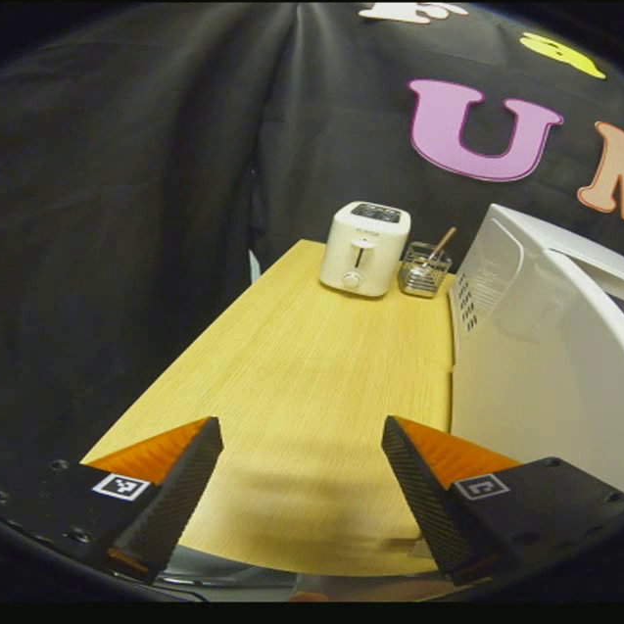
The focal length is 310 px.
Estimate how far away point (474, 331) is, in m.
0.368
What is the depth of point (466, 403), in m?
0.302
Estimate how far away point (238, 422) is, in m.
0.291
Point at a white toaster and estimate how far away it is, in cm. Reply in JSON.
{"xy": [367, 237], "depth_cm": 45.7}
